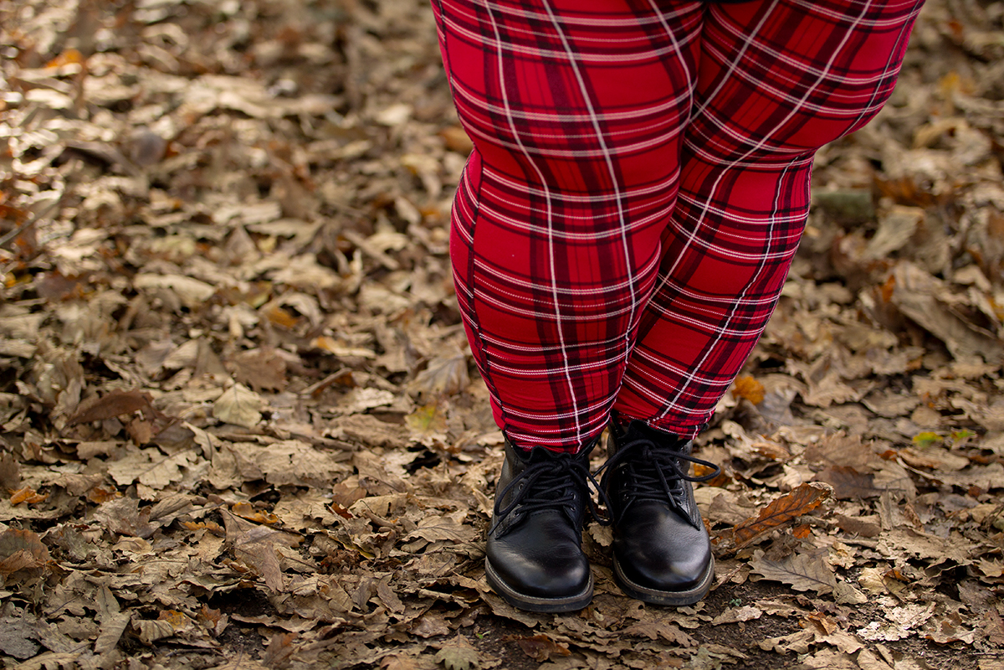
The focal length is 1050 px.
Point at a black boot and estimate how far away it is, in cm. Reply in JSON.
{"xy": [656, 517], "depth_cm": 107.3}
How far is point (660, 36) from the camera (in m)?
0.839
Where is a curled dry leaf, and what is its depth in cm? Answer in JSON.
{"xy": [780, 512], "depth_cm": 114.4}
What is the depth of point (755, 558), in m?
1.119
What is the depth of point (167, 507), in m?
1.148
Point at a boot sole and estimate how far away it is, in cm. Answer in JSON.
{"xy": [537, 600], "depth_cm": 103.0}
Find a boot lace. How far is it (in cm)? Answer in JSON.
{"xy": [653, 472], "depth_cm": 109.3}
